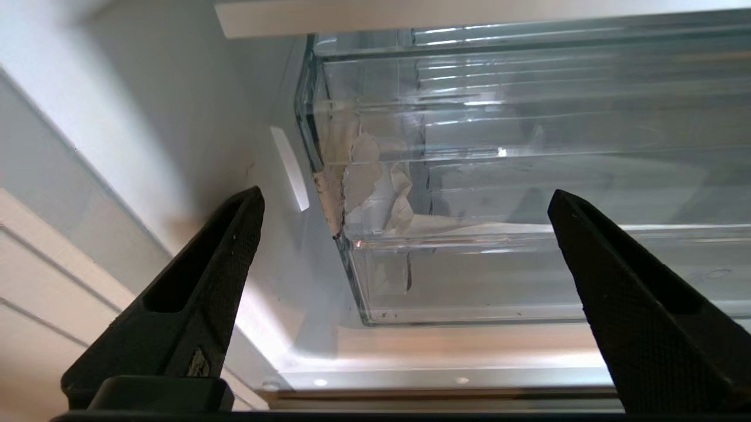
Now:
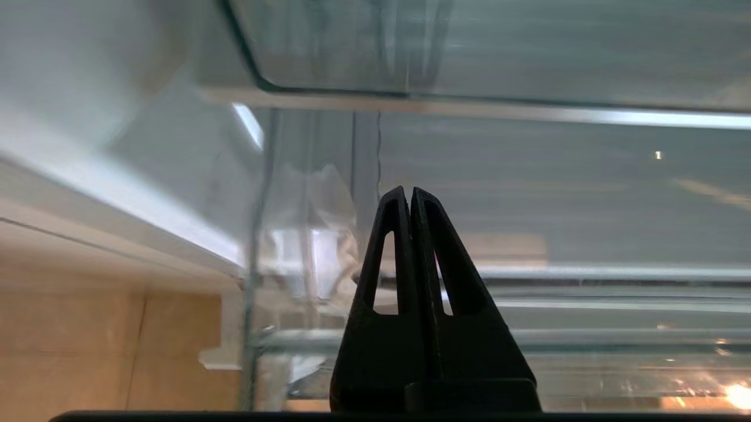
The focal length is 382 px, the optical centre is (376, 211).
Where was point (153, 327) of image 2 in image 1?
out of view
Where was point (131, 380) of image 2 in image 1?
out of view
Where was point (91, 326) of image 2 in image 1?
out of view
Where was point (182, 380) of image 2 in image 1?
out of view
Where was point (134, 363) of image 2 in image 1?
out of view
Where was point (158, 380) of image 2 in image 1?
out of view
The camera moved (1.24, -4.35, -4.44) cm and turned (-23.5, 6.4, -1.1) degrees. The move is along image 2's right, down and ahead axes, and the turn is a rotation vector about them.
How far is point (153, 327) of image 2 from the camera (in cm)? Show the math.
Match in image 1: out of view, so can't triangulate
Depth by eye ≈ 102.3 cm
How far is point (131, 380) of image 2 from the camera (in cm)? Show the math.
Match in image 1: out of view, so can't triangulate
Depth by eye ≈ 98.9 cm
